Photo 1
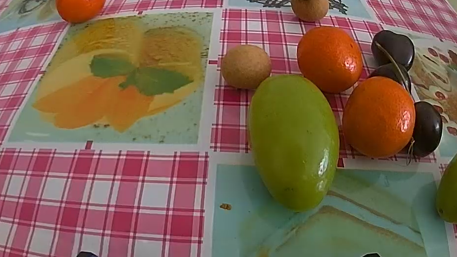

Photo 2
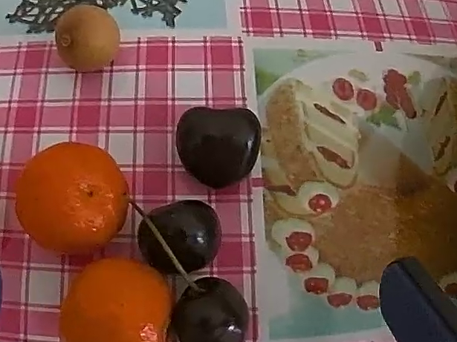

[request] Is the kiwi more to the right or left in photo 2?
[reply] left
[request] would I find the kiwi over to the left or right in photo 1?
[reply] right
